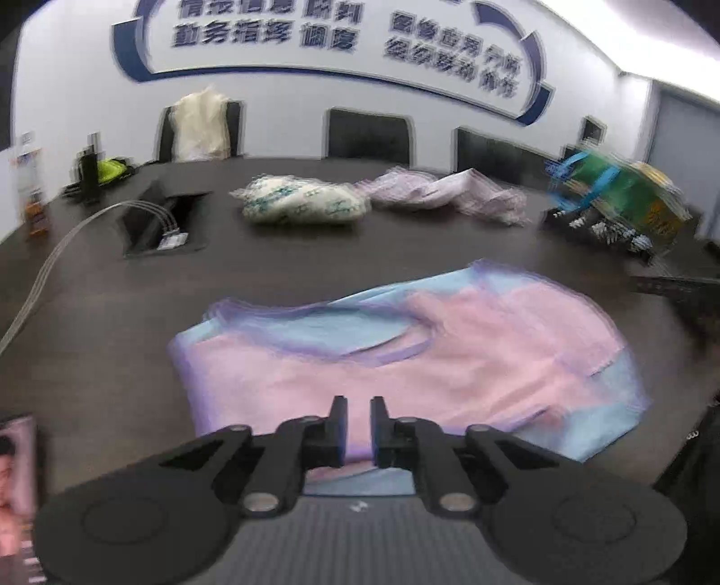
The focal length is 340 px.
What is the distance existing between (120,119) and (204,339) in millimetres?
2662

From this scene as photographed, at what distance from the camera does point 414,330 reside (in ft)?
1.020

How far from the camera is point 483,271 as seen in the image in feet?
1.472

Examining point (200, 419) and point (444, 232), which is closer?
point (200, 419)

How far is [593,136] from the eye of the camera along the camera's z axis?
2880 mm

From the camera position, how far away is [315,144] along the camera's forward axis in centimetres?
234.4

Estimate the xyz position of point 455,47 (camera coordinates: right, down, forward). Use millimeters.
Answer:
(821, -2398, 2046)

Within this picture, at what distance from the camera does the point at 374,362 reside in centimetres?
26.9

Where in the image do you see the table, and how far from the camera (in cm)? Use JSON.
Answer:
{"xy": [315, 266], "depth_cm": 39.6}

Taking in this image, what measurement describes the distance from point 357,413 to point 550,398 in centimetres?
17.6

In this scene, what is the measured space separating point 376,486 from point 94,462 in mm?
186

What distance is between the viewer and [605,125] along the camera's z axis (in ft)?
9.172

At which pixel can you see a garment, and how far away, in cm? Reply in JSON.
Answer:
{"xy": [405, 360], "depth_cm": 27.6}

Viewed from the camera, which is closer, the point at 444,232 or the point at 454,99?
the point at 444,232

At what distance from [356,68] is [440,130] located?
94.3 cm

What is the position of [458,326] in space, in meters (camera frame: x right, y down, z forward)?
(0.098, 0.001, 0.322)

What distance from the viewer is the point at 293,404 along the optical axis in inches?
8.75

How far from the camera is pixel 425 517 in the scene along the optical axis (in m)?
0.054

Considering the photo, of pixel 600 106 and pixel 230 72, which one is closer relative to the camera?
pixel 230 72
